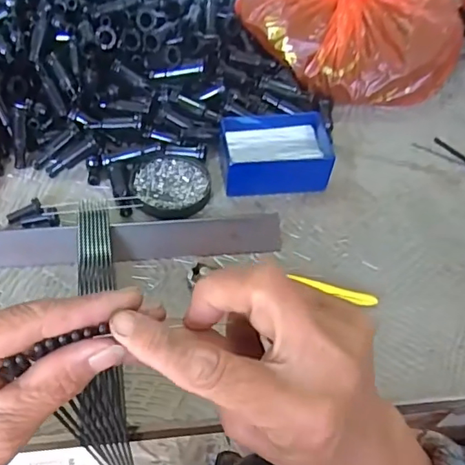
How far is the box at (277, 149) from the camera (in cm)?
55.8
